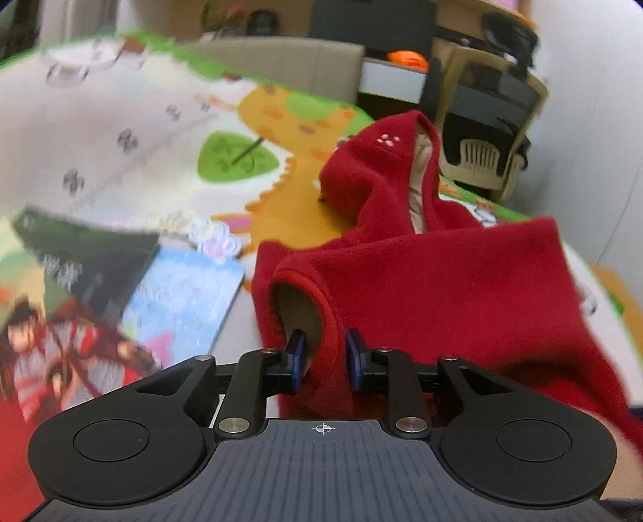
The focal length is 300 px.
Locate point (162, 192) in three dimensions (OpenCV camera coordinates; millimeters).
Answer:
(-208, -98, 343)

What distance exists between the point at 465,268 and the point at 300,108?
582mm

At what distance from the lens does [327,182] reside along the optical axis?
33.5cm

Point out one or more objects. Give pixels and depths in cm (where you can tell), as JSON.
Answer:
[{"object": "hood", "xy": [382, 172]}, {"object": "office chair", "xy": [490, 128], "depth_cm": 93.4}]

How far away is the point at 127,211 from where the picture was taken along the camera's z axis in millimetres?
292

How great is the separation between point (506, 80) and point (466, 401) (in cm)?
113.2

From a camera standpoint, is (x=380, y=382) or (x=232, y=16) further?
(x=232, y=16)

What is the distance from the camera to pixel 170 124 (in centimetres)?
37.7

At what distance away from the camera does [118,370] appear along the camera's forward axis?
0.144 metres

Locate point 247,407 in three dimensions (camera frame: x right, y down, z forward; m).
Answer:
(-0.019, 0.035, 0.068)

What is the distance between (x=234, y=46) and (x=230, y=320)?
137.4cm

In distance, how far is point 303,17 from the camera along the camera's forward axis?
129.4 centimetres

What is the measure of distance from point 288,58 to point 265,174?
3.235ft

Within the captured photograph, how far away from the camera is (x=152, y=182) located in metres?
0.341

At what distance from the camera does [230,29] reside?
1.138 metres

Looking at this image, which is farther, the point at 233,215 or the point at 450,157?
the point at 450,157

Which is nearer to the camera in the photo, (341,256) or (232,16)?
(341,256)

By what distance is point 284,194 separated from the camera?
387 millimetres
